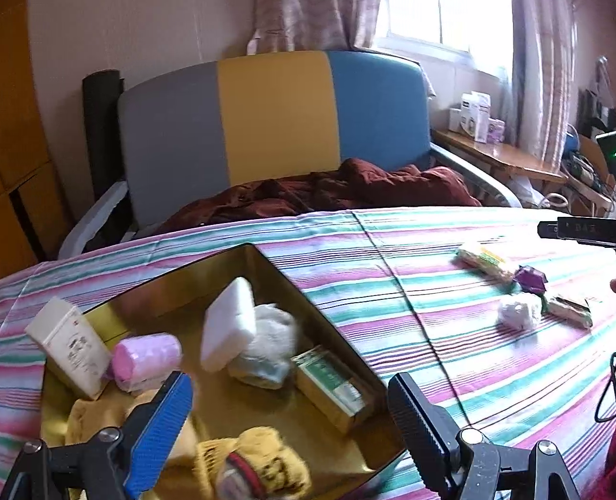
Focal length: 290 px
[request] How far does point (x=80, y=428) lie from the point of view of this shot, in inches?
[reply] 6.3 in.
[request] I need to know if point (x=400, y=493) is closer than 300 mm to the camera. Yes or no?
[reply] Yes.
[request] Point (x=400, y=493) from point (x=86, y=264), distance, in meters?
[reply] 0.593 m.
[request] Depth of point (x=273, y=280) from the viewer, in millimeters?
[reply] 315 mm.
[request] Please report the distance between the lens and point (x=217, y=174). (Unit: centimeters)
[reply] 95.8 cm.
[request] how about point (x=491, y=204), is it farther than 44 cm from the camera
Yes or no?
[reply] Yes.
